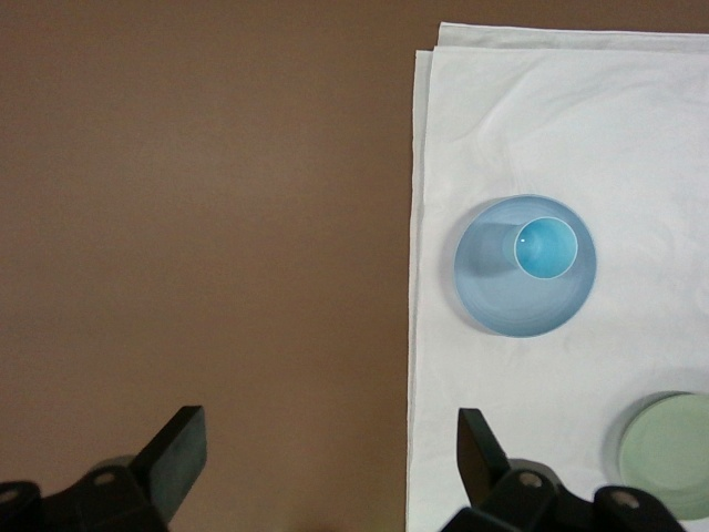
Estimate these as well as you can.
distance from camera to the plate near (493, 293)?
around 24.0 in

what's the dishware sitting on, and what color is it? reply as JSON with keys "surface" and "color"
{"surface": "cloth", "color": "white"}

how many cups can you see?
There is one cup in view.

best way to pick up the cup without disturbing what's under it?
Grip the rim gently, lift straight up

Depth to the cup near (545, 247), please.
around 23.0 in

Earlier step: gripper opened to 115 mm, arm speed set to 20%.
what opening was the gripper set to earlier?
115 mm

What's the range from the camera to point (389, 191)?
around 23.6 in

